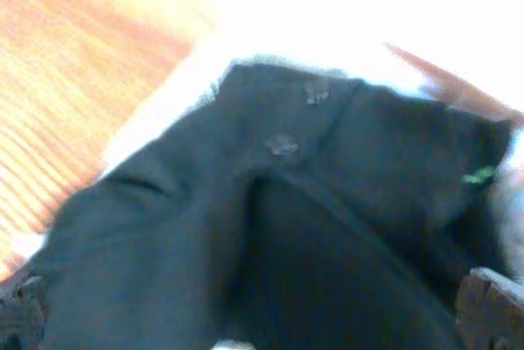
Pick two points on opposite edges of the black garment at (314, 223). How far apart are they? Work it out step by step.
True size ≈ 19.5 cm
Edge pixels: (55, 223), (492, 223)
Size in the image = 492 − 55 = 437 px
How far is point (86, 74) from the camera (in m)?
0.393
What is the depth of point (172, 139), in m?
0.209
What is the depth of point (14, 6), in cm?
43.4
